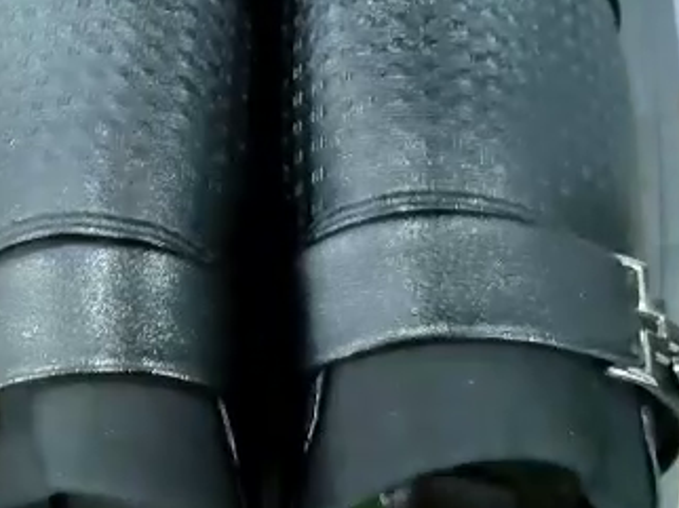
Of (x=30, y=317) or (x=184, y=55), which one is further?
(x=184, y=55)

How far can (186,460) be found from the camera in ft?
0.364

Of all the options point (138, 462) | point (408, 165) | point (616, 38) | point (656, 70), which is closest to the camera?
point (138, 462)

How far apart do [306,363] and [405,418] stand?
2.1cm

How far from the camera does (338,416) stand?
11.6 centimetres

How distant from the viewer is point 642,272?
130 mm

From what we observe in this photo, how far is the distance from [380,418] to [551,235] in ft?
0.136

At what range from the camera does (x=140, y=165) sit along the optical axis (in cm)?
12.7

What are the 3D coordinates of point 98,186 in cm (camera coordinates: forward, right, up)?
(12.3, -4.0, 1.2)

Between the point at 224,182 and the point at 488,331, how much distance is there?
54mm

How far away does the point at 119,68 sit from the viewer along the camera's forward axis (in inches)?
5.17

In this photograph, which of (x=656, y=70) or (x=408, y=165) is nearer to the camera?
(x=408, y=165)

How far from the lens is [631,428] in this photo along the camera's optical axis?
120 millimetres

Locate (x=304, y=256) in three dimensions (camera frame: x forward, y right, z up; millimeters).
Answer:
(131, -6, 0)

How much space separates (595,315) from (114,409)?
0.254ft

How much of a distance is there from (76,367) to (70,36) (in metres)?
0.063

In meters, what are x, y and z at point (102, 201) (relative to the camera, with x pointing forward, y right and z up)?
(0.122, -0.039, 0.009)

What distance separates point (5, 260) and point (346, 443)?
0.063 m

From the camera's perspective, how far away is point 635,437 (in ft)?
0.395

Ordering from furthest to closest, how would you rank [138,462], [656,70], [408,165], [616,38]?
[656,70] → [616,38] → [408,165] → [138,462]

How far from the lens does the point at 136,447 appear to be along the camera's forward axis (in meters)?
0.107

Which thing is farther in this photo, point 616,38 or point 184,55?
point 616,38

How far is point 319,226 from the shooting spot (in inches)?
5.15
